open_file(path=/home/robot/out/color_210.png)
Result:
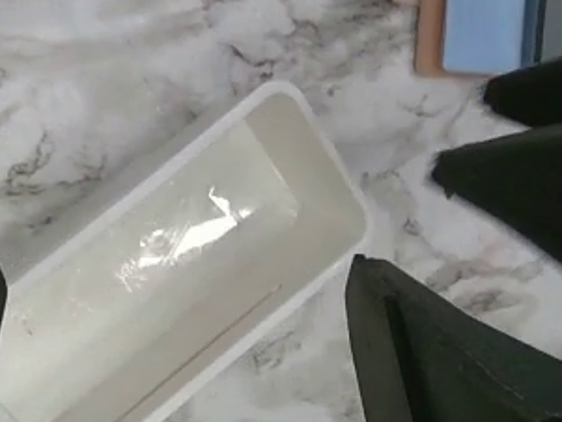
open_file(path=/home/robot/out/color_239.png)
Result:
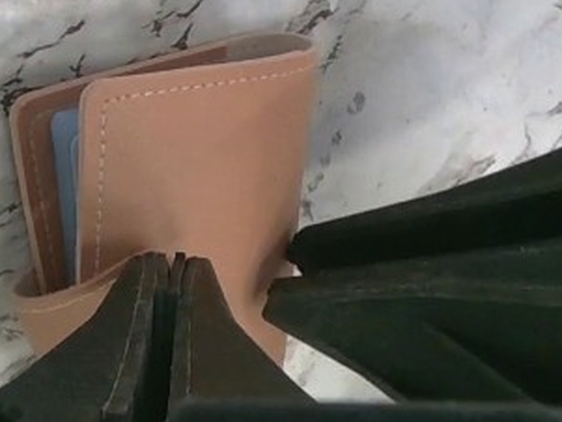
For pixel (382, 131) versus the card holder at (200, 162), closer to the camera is the card holder at (200, 162).
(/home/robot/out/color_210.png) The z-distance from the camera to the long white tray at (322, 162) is 0.371 m.
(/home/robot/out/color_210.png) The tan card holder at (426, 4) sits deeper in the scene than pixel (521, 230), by 0.179 m.
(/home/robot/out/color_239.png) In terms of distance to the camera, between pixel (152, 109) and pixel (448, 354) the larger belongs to pixel (448, 354).
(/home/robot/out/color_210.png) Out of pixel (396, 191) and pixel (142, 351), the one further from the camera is pixel (396, 191).
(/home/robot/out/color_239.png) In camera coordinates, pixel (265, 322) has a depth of 0.193 m.
